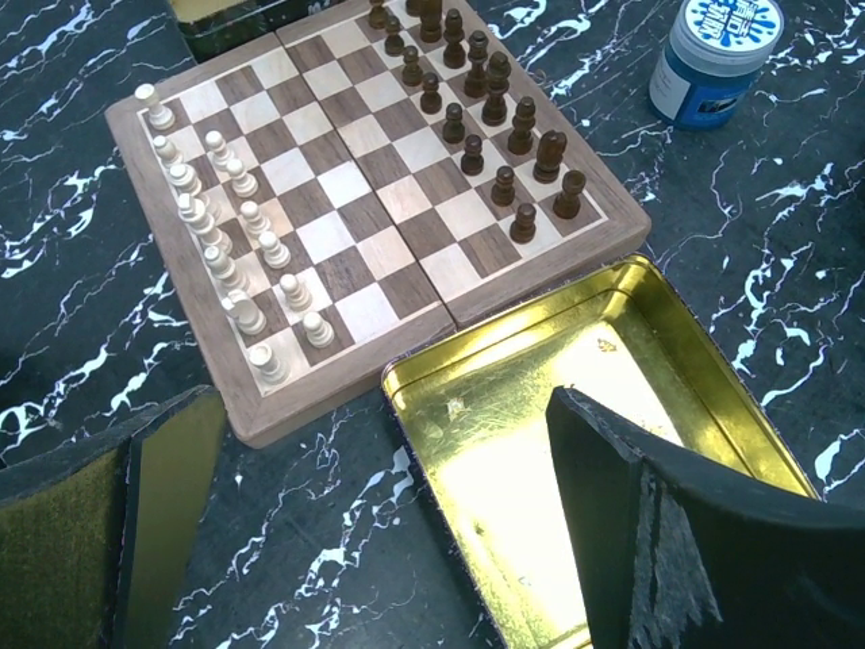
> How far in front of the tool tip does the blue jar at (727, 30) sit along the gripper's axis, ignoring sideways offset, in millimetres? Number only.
297
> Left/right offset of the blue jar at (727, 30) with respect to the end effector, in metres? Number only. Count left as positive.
-0.212
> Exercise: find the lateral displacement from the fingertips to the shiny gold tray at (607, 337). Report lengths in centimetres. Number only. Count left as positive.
-13.1
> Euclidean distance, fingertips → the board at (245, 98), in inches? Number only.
14.1
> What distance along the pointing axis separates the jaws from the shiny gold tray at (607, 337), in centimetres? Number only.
14.6
